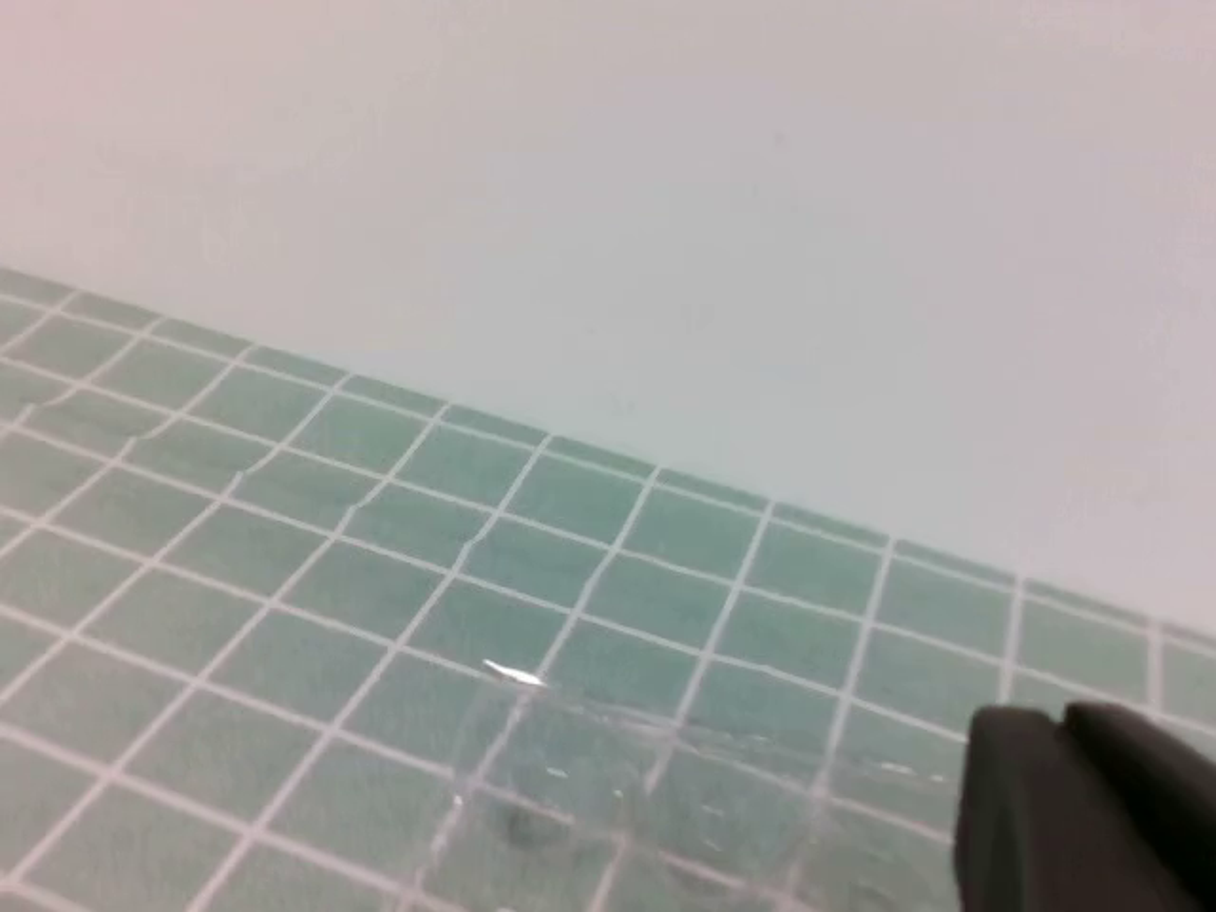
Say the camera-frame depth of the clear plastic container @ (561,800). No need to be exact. Approximately 13 inches.
